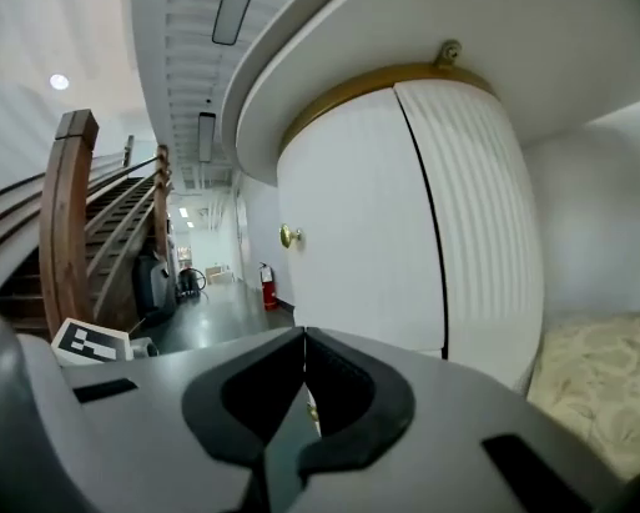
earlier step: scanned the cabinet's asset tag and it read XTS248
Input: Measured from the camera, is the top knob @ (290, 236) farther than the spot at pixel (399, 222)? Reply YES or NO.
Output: YES
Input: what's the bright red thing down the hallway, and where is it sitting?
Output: a fire extinguisher is on the floor next to the wall.
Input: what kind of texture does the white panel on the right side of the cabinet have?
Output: vertical ridges
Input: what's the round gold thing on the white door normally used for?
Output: pulling the door open
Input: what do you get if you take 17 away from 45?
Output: 28
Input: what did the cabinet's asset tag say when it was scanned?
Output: XTS248
